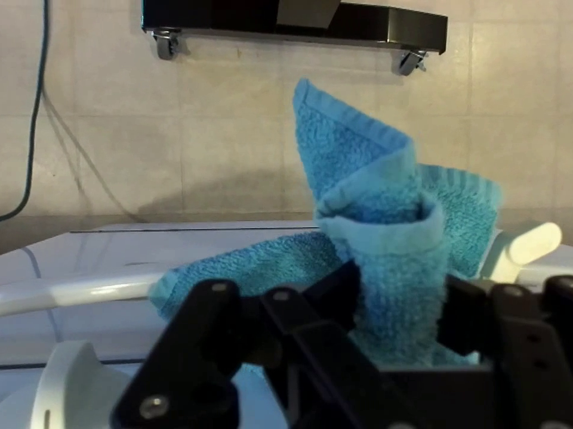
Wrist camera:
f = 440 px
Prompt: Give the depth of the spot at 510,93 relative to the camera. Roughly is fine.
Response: 1.05 m

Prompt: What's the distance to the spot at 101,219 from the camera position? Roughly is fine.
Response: 1.04 m

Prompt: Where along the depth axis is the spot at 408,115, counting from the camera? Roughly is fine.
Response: 1.05 m

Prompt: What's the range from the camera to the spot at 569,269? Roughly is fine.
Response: 0.27 m

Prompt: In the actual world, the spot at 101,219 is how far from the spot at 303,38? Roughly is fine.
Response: 0.62 m

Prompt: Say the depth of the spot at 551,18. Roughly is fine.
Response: 1.05 m

